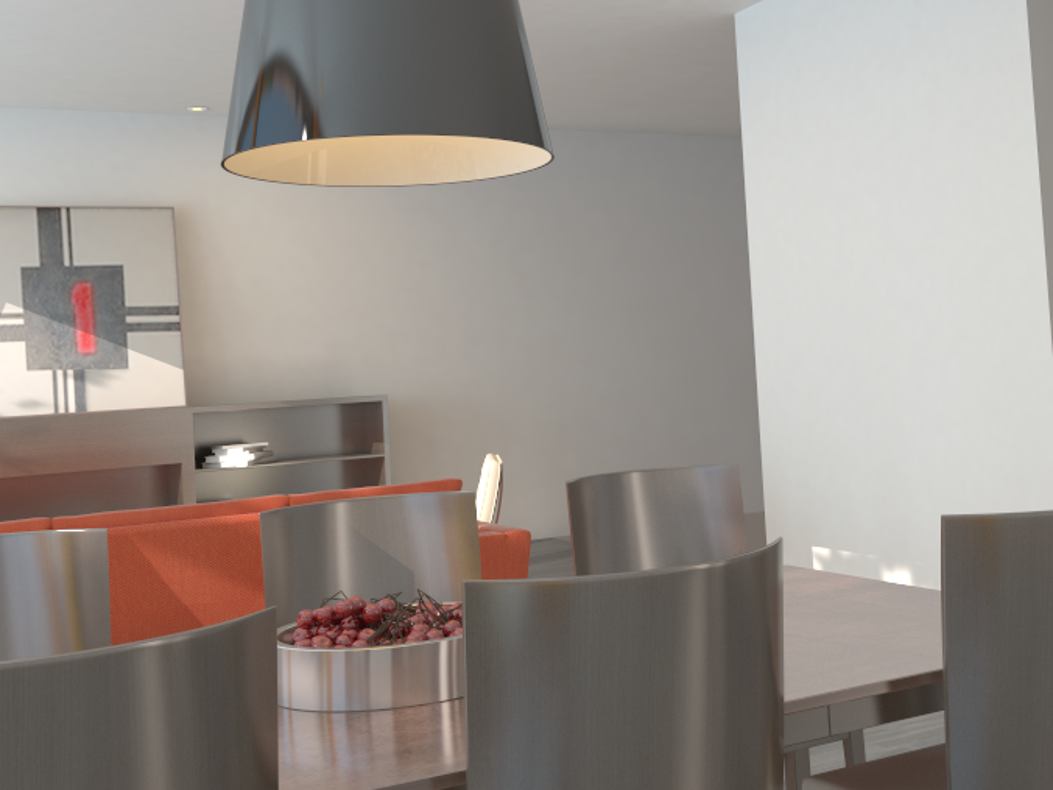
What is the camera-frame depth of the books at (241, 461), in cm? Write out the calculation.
Opposite edges: (203, 462), (272, 460)
Actual size parallel to the image plane ~ 44.9 cm
Size in the image = sqrt((272 - 203)**2 + (462 - 460)**2) = 69 px
Focal length ~ 1380 px
Depth = focal length * actual size / size in the image = 1380 * 44.9 / 69 = 898.0 cm
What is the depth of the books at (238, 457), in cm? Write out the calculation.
Opposite edges: (204, 459), (272, 454)
Actual size parallel to the image plane ~ 44.3 cm
Size in the image = sqrt((272 - 204)**2 + (459 - 454)**2) = 68 px
Depth = focal length * actual size / size in the image = 1380 * 44.3 / 68 = 899.0 cm
